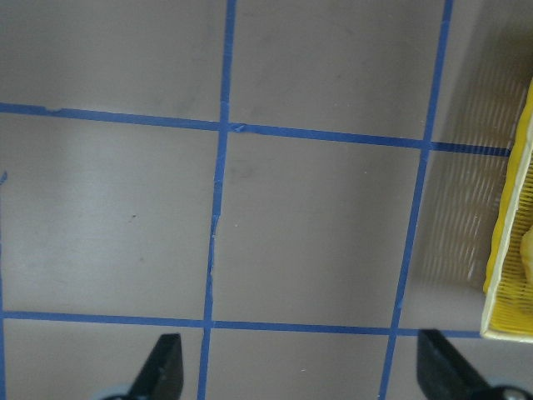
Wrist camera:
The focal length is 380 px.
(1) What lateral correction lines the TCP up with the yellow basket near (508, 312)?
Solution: Right by 27.6 centimeters
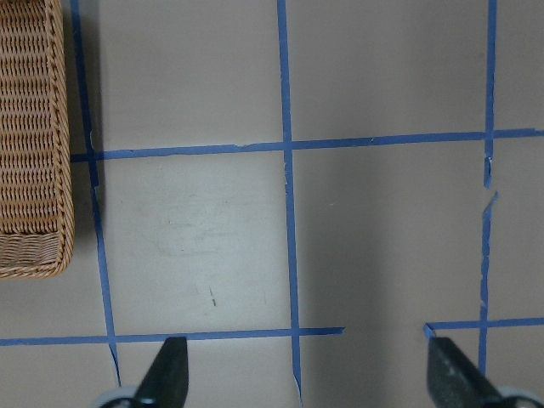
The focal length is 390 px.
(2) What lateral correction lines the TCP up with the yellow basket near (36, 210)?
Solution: Left by 30.1 centimeters
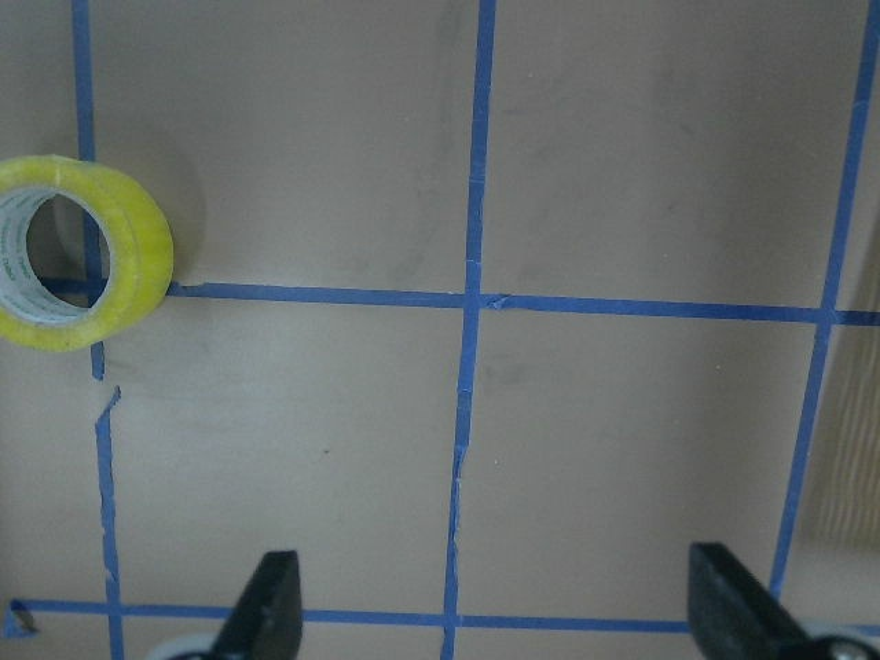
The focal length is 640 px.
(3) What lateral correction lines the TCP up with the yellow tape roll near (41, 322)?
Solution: Left by 25.0 centimeters
